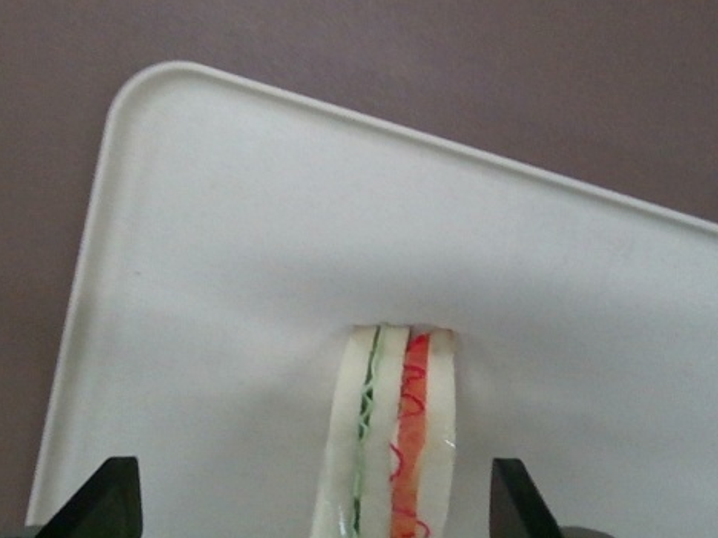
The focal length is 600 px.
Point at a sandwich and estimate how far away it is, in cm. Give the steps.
Location: (391, 483)
Opposite edges: (319, 479), (449, 486)
Apparent size = √((449 − 319)² + (486 − 479)²) = 130 px
Actual size ≈ 4.5 cm
Distance from the camera = focal length × actual size ÷ apparent size = 600 × 4.5 ÷ 130 = 20.8 cm
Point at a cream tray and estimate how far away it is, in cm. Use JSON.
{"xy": [209, 239], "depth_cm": 26.9}
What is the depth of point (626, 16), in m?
0.238
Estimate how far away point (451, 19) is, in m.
0.244
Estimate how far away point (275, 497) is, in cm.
29.0
